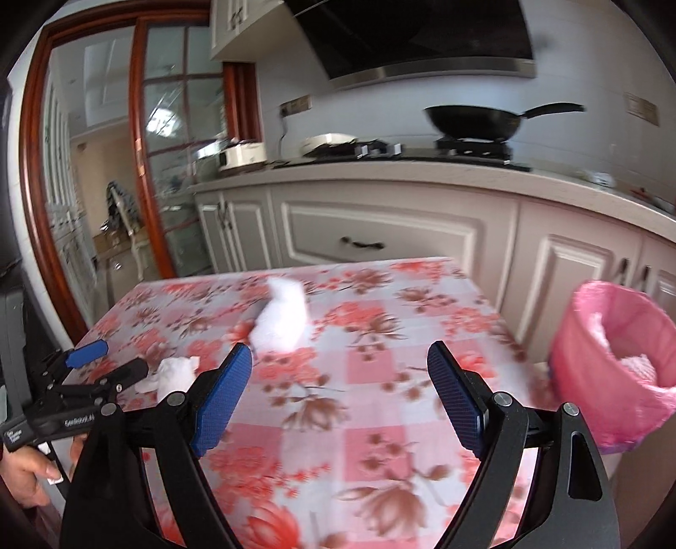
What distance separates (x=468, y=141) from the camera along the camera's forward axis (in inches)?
22.71

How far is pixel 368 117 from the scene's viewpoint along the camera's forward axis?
3.423 ft

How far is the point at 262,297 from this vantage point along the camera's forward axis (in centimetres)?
44.9

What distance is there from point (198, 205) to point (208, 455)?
4.594ft

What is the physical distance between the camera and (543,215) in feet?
1.18

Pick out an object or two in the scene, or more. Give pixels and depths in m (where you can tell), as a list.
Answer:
- bigger tissue (281, 321): 0.325 m
- small tissue (175, 374): 0.235 m
- red-framed glass door (140, 169)
- pink-lined bin (613, 359)
- black wok (473, 118): 0.505 m
- rice cooker (243, 154): 1.264 m

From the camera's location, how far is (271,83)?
129.6 cm

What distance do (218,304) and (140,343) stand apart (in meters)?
0.17

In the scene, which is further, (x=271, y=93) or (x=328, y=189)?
(x=271, y=93)

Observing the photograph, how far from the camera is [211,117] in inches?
53.46

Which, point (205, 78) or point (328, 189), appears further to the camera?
point (205, 78)

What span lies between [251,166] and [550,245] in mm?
1413

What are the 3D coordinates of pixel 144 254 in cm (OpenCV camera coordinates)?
(-210.1, -26.7, 221.2)

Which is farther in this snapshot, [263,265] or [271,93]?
[271,93]

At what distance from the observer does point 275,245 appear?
932 millimetres

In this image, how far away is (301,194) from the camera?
73.4 cm

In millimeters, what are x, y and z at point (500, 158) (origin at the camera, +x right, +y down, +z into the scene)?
(405, -304, 517)

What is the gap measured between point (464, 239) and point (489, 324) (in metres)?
0.23
